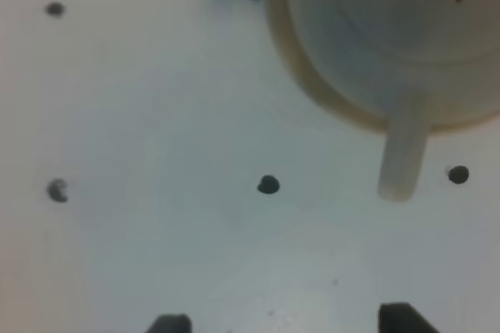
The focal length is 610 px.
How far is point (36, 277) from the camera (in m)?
0.258
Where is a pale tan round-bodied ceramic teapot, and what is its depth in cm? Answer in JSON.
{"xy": [427, 35], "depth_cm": 15.4}
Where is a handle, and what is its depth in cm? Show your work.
Pixel: (409, 125)
Edge pixels: (397, 201), (413, 97)
Span in pixels = sqrt((413 - 397)^2 + (201 - 97)^2) = 105 px
Real span ≈ 3.0 cm
Distance = focal length * real span / span in pixels = 610 * 3.0 / 105 = 17.4 cm
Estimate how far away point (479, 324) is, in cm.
23.1
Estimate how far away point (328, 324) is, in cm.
24.1
